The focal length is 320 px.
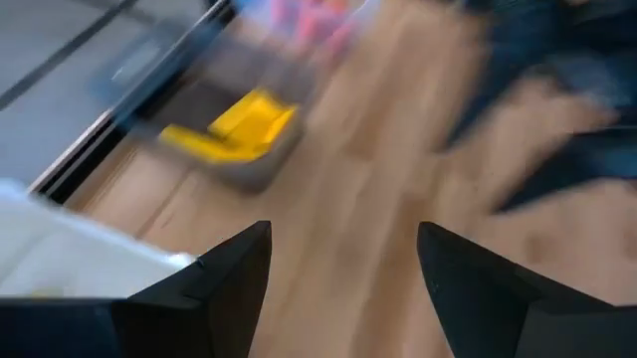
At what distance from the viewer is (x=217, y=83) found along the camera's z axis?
1.352ft

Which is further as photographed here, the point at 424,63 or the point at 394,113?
the point at 424,63

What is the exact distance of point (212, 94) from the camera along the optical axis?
40.2cm

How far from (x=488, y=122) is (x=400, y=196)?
17.0 centimetres

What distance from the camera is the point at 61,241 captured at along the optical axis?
0.990 ft

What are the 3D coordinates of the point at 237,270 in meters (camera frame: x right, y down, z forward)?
(-0.018, 0.019, 0.070)

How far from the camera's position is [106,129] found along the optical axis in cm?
35.3

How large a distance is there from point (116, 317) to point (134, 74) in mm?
383

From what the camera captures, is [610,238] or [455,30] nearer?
[610,238]

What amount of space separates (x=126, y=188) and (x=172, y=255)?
9.4 cm

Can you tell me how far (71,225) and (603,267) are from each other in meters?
0.53

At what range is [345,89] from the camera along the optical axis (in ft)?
1.39

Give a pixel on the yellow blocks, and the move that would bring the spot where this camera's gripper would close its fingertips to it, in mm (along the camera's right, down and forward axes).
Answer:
(234, 129), offset (-105, -76, 245)

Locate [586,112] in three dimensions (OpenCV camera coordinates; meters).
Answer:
(0.363, -0.094, 0.435)

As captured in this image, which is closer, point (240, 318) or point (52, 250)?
point (240, 318)

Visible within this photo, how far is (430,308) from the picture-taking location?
0.977 ft

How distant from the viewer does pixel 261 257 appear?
88 millimetres

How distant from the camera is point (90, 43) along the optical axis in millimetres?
1642
